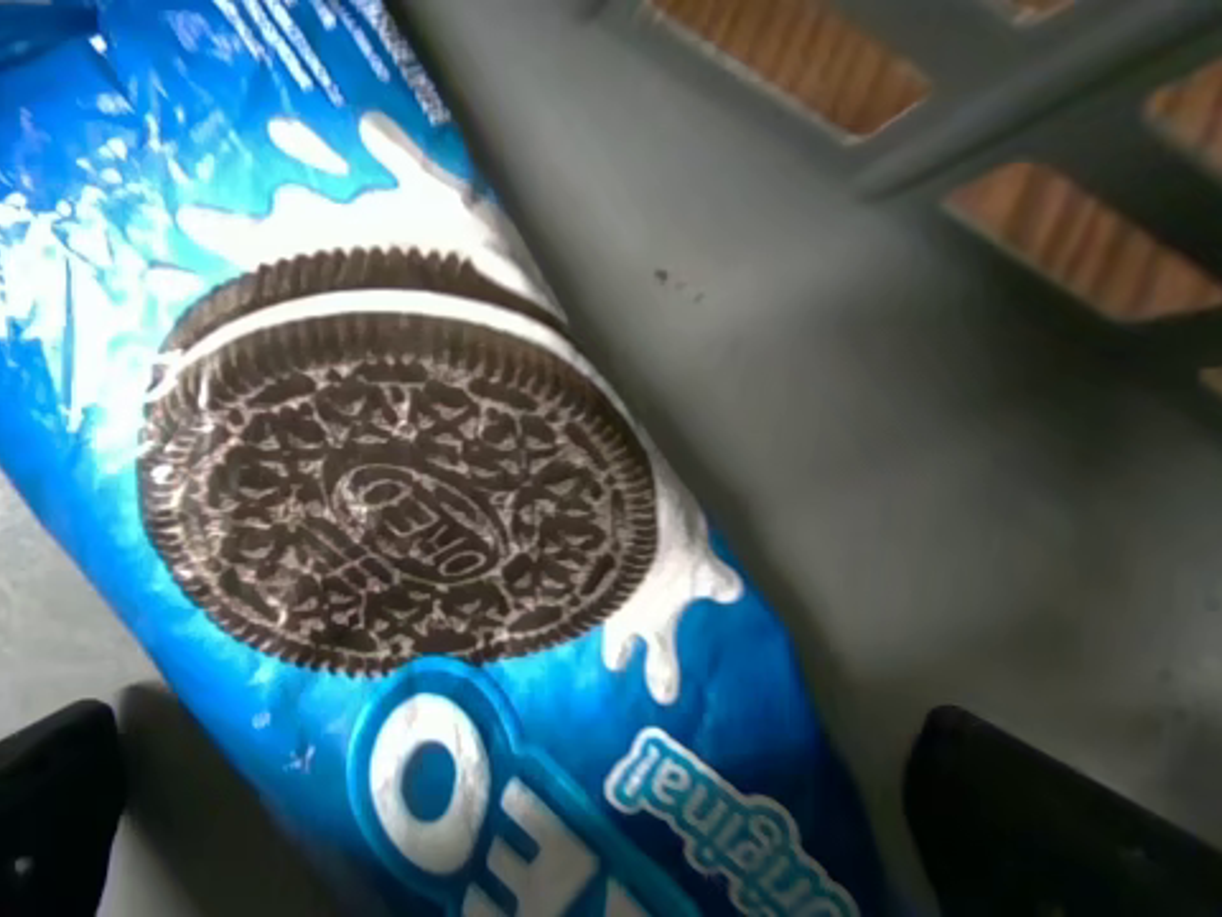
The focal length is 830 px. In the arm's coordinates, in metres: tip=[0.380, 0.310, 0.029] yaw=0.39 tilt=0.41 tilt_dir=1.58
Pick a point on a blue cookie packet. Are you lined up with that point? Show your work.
Blue cookie packet: pixel (143, 194)
Spot straight below the gripper: (502, 751)
Error right in the image ≈ -0.034 m
Error up in the image ≈ 0.058 m
Image right, in the arm's axes = (cos(yaw), sin(yaw)) = (cos(0.39), sin(0.39)) = (0.925, 0.380)
Image up, in the arm's axes = (-sin(yaw), cos(yaw)) = (-0.380, 0.925)
Move = error right · image right + error up · image up = -0.034 · (0.925, 0.380) + 0.058 · (-0.380, 0.925) = (-0.053, 0.041) m
Target = tip + move = (0.380, 0.310) + (-0.053, 0.041) = (0.327, 0.351) m
Distance to move = √((-0.053)² + 0.041²) = 0.067 m
Lined up (within 0.02 m)? 0.067 ≥ 0.02, so no
